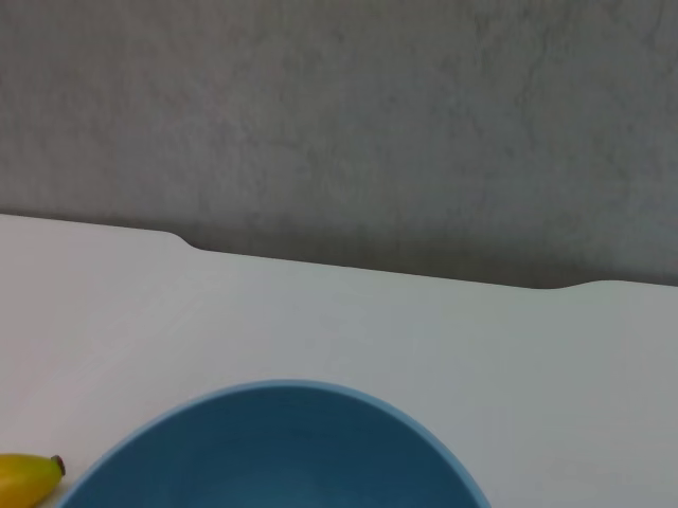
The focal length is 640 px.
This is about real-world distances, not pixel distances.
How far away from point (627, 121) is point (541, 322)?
6.20 inches

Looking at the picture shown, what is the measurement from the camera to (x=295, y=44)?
1.688 feet

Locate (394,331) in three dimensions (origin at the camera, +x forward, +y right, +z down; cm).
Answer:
(49.0, 3.7, 5.8)

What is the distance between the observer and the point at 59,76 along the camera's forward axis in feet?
2.03

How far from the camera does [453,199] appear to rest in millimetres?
543

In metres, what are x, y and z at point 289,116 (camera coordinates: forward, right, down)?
(0.554, -0.049, -0.120)

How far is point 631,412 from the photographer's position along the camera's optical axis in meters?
0.40

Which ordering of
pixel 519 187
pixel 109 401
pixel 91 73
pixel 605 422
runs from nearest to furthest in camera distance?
1. pixel 605 422
2. pixel 109 401
3. pixel 519 187
4. pixel 91 73

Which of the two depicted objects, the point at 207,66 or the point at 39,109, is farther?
the point at 39,109

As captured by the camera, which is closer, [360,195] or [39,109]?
[360,195]

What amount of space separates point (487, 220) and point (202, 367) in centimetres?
26.1

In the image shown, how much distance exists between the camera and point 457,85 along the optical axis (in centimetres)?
48.8

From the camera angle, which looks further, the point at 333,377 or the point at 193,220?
the point at 193,220

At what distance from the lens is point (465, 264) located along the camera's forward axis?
0.57 m

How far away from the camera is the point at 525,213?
0.53 metres

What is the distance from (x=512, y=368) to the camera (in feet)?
1.45

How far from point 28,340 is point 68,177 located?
22.8cm

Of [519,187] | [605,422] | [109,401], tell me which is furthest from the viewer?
[519,187]

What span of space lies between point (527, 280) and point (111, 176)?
42.7cm

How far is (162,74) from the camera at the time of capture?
57.6cm

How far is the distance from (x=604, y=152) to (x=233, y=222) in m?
0.35

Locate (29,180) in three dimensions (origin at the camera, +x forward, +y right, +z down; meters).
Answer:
(0.714, -0.349, -0.083)

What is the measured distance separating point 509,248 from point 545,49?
16.9 cm
